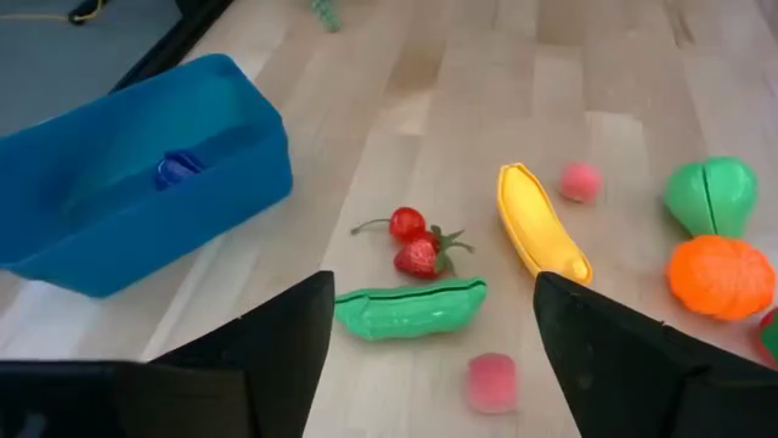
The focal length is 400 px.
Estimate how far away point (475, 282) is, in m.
0.226
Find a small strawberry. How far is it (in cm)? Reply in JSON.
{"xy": [421, 257], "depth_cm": 24.6}
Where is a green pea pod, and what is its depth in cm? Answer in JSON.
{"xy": [409, 308], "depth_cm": 22.5}
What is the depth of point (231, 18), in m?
0.479
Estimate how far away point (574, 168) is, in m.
0.286
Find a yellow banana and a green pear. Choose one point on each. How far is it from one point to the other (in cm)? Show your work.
Yellow banana: pixel (542, 228), depth ≈ 24.5 cm
Green pear: pixel (712, 194), depth ≈ 24.6 cm
Difference across the image ≈ 11.1 cm
Depth difference = 24.6 - 24.5 = 0.1 cm
Straight-line distance = √(difference across the image² + depth difference²) = √(11.1² + 0.1²) = 11.1 cm
